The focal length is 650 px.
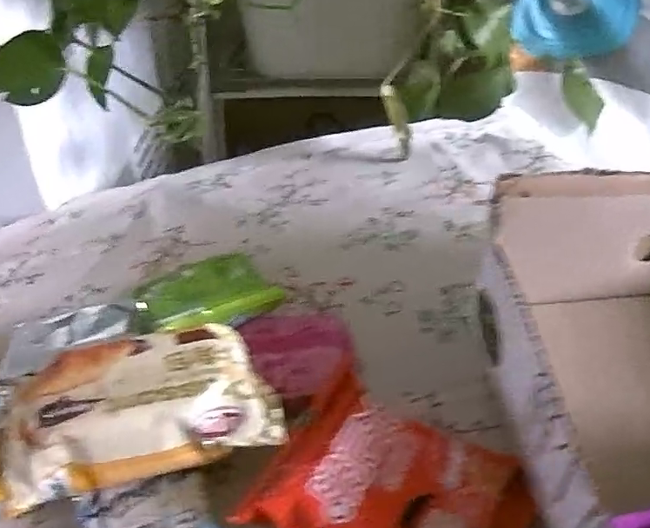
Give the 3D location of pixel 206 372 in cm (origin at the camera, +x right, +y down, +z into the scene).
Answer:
(-4.9, 4.2, 25.8)

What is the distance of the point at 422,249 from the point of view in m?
0.39

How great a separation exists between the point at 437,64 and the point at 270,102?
1.202 feet

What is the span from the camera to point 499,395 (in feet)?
0.95

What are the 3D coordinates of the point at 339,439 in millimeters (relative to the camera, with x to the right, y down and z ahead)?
(5, 68, 245)

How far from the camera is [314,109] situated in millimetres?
786

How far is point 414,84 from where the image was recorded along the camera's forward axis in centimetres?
43.1

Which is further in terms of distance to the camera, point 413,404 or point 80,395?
point 413,404

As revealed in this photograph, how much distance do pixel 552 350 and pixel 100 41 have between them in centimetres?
43.1

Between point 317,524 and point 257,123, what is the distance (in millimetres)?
629

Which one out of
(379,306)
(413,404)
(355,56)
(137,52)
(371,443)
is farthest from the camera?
(355,56)

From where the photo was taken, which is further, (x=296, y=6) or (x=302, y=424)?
(x=296, y=6)

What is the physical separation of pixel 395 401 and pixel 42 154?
31.6cm

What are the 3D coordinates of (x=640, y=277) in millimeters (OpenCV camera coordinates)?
(167, 3, 320)

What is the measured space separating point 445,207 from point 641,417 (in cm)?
20.2

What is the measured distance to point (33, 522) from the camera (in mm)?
262

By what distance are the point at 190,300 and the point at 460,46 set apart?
0.26m

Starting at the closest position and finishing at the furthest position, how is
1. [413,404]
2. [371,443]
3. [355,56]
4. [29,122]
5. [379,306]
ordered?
[371,443] < [413,404] < [379,306] < [29,122] < [355,56]

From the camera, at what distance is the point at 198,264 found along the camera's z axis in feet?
1.25

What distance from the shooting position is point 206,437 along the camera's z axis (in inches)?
9.59

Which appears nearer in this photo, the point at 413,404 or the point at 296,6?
the point at 413,404

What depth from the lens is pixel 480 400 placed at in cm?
29.8

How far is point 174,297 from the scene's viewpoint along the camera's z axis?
1.119ft
